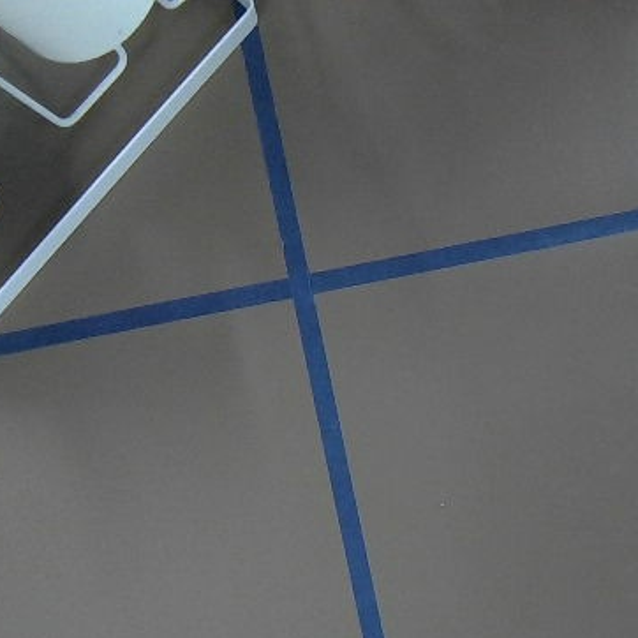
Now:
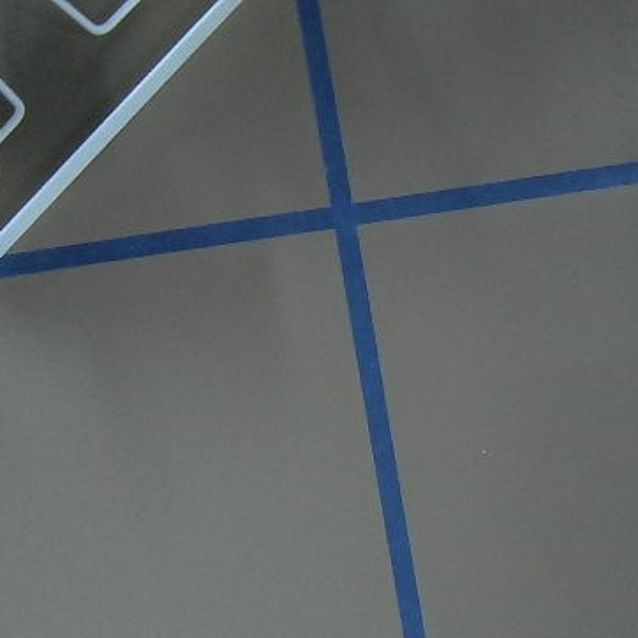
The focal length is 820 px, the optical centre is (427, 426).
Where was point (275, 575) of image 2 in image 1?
[248, 632]
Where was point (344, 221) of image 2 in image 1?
[301, 290]
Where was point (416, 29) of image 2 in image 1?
[362, 110]
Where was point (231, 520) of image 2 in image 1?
[204, 581]
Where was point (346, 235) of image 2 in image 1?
[303, 304]
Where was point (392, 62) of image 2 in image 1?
[340, 141]
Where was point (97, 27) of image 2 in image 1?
[63, 120]
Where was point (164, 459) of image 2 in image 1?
[137, 524]
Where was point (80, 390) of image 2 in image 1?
[54, 462]
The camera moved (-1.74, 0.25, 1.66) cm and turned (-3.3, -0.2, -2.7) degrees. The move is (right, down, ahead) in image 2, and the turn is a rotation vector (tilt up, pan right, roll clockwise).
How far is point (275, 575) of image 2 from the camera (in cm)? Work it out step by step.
In image 1: (248, 632)
Lens distortion: small
With the camera's turn undone = (248, 632) rotated by (3.3, 0.2, 2.7) degrees = (245, 574)
Parallax in x = 245 - 275 = -30 px
Pixels from centre = 245 - 427 = -182 px
Depth = (focal length × move right - pixels from centre × move ahead) / parallax = (820 × (-1.74) - (-182) × 1.66) / (-30) = (-1426.8 - (-302.12)) / (-30) = -1124.68 / (-30) = 37.5 cm
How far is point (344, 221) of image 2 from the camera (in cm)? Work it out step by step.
In image 1: (301, 290)
Lens distortion: small
With the camera's turn undone = (301, 290) rotated by (3.3, 0.2, 2.7) degrees = (310, 235)
Parallax in x = 310 - 344 = -34 px
Pixels from centre = 310 - 427 = -117 px
Depth = (focal length × move right - pixels from centre × move ahead) / parallax = (820 × (-1.74) - (-117) × 1.66) / (-34) = (-1426.8 - (-194.22)) / (-34) = -1232.58 / (-34) = 36.3 cm
